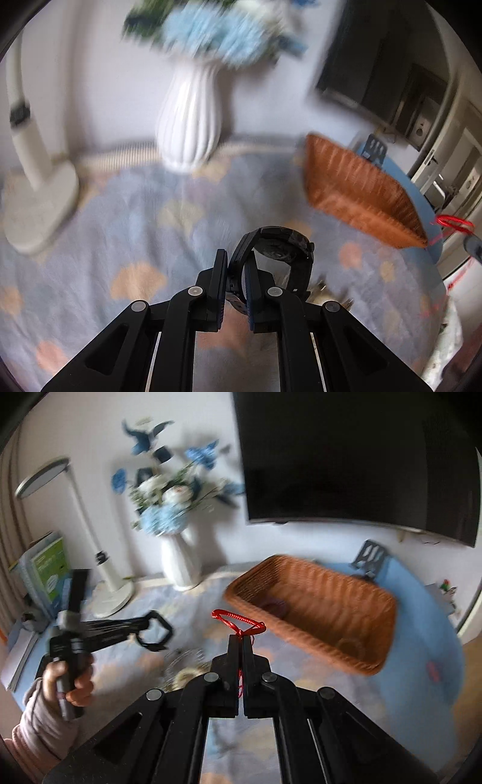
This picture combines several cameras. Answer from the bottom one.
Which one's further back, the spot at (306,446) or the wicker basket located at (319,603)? the wicker basket located at (319,603)
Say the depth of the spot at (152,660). 30.1 cm
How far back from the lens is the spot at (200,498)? 36.8 cm
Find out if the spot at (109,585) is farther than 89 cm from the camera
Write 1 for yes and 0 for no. 0
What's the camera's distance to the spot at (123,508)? 41.4 cm
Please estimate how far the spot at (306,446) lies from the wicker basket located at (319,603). 30.8 cm
